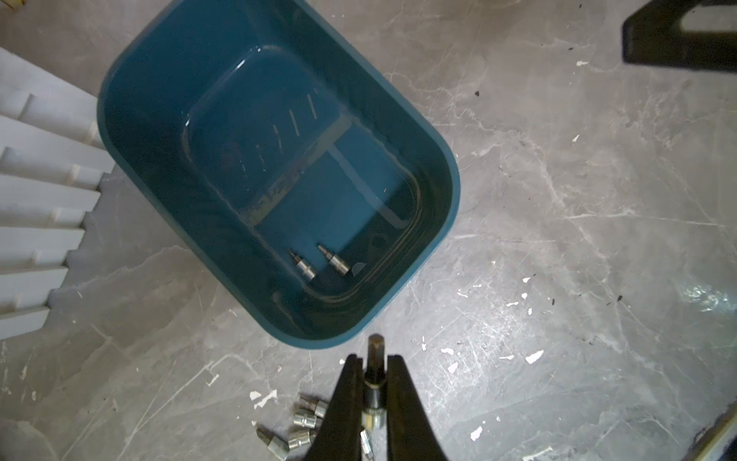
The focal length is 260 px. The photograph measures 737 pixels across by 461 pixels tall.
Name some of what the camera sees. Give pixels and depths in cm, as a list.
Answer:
- teal box [151,168]: 19.0 cm

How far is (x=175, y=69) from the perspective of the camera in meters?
0.206

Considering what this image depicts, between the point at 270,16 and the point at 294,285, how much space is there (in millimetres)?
211

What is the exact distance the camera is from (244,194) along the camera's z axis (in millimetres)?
235

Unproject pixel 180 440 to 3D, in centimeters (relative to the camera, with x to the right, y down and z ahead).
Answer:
(-16.8, 17.9, 22.7)

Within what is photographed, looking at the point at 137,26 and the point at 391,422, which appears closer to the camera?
the point at 391,422

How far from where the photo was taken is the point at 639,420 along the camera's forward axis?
21.9 centimetres

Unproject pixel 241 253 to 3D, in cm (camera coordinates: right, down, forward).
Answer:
(-10.1, 2.2, 20.3)

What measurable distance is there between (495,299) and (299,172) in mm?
207

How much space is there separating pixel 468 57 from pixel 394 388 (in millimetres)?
271

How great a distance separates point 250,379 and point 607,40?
442 millimetres

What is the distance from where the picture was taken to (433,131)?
171mm

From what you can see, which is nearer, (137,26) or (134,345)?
(134,345)

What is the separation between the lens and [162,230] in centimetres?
24.0

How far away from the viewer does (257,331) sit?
0.232 m

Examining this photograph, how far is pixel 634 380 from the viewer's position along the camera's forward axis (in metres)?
0.222

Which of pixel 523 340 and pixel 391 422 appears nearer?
pixel 391 422

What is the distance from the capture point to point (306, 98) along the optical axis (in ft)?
0.786
